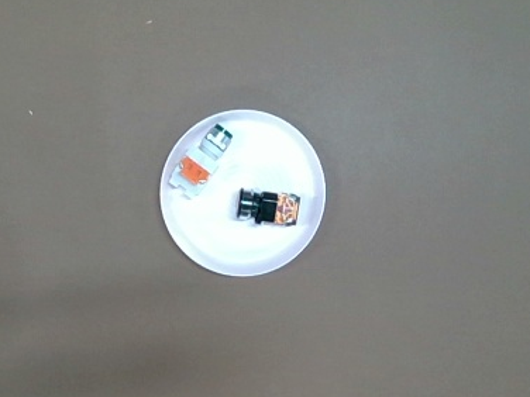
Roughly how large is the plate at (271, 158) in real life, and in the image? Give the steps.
Physical size ~ 18.4 cm
Edge pixels: (242, 110), (242, 275)
Size in pixels = 275 - 110 = 165 px
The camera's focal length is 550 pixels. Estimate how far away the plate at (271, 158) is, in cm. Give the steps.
Depth = focal length * physical size / size in pixels = 550 * 18.4 / 165 = 61.3 cm
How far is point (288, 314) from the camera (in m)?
0.645
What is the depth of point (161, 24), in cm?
60.3
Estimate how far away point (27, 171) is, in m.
0.629
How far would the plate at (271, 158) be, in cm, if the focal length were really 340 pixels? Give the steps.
Depth = focal length * physical size / size in pixels = 340 * 18.4 / 165 = 37.9 cm
